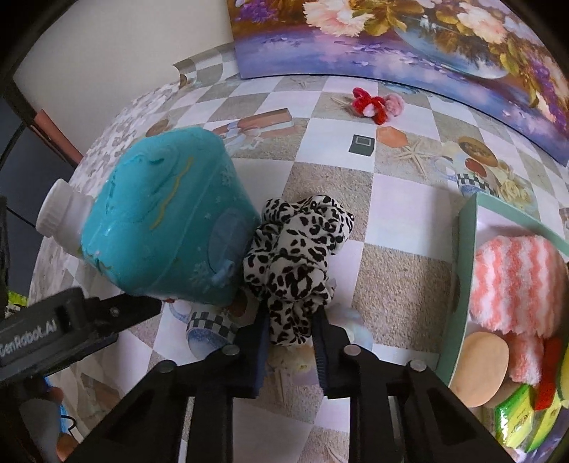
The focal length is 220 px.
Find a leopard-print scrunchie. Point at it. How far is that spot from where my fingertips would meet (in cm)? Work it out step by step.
Where the fingertips would meet: at (290, 311), depth ≈ 12.9 cm
Leopard-print scrunchie: at (285, 264), depth ≈ 10.0 cm
Ahead = object depth - fingertip depth = 10.0 - 12.9 = -2.9 cm
Right of the fingertips ≈ -0.3 cm
Down from the fingertips ≈ -3.0 cm
Straight-line distance = √(ahead² + right² + down²) = √((-2.9)² + (-0.3)² + (-3.0)²) = 4.2 cm
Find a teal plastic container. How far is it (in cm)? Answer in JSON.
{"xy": [173, 220], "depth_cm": 6.9}
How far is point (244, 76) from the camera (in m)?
0.255
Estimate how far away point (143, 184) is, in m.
0.073
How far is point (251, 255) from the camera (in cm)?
11.4
